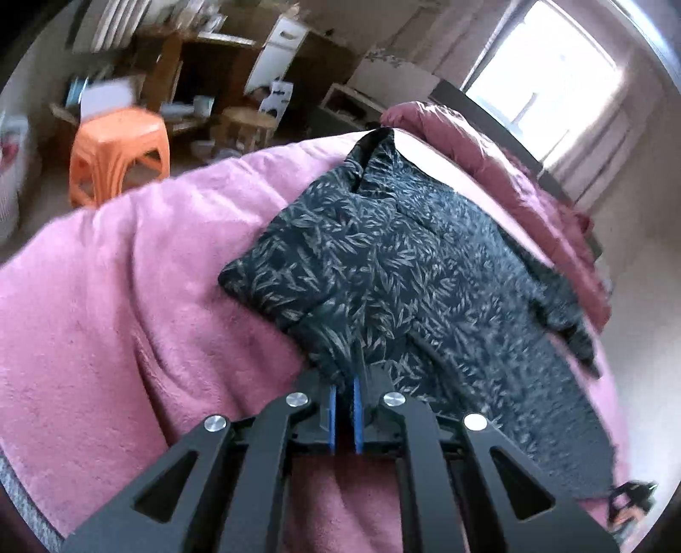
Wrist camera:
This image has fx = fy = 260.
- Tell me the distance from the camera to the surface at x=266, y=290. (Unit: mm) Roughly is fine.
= 107
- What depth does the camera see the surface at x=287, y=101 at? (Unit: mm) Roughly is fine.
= 1143
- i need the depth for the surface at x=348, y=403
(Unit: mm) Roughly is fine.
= 88
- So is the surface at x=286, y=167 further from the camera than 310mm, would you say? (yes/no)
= No
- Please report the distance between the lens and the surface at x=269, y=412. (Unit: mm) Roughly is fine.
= 68
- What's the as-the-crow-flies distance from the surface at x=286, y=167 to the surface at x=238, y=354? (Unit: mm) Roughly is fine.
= 191
